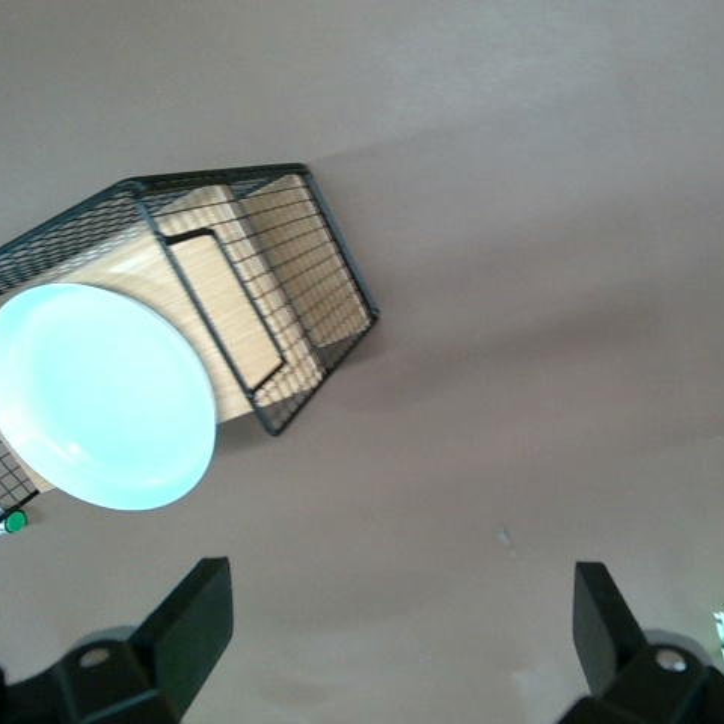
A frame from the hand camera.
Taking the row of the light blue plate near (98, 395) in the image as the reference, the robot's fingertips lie below it.
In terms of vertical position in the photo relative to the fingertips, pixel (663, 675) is further down.
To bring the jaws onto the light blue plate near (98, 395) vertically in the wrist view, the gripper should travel 0.2 cm up.
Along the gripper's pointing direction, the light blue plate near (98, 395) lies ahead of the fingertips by 29.1 cm.
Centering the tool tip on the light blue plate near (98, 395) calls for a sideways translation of 25.8 cm left.
